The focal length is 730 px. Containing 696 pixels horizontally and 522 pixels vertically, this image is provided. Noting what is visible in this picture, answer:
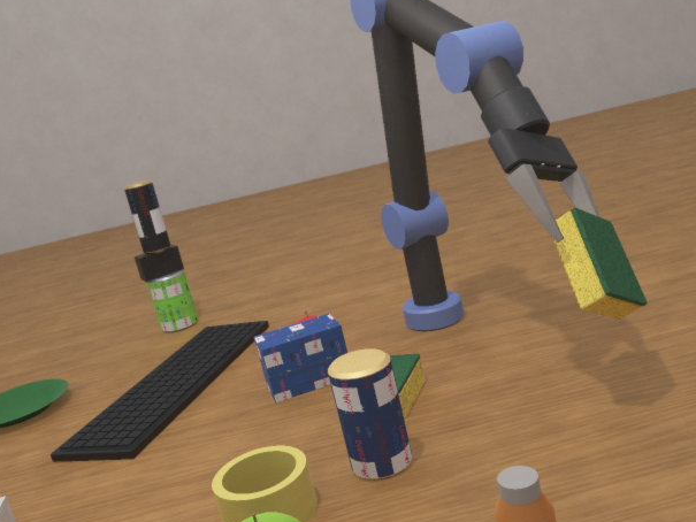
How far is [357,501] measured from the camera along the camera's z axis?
28.51 inches

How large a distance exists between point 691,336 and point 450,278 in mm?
507

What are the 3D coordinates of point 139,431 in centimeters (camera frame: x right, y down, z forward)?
(-27.4, 22.5, 96.0)

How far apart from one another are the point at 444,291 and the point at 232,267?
0.836 meters

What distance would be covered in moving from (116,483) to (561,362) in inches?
22.22

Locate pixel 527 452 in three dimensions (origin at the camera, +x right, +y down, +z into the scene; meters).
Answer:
(0.182, 0.194, 0.742)

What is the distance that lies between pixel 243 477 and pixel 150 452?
0.226 m

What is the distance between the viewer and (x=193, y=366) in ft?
3.802

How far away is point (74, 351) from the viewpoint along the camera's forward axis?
1443 mm

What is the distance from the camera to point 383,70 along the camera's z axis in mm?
1013

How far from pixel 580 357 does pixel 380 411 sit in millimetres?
325

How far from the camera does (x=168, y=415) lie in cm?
100.2

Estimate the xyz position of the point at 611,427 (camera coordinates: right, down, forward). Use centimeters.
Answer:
(27.1, 17.1, 75.2)

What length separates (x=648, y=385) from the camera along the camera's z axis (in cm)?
81.6

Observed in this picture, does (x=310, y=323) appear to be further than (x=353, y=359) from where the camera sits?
Yes

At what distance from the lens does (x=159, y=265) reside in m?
1.395

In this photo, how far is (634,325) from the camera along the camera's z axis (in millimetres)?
976

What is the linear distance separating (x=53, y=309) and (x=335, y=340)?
1102 millimetres

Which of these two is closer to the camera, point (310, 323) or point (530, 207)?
point (530, 207)

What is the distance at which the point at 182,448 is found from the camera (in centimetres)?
92.3
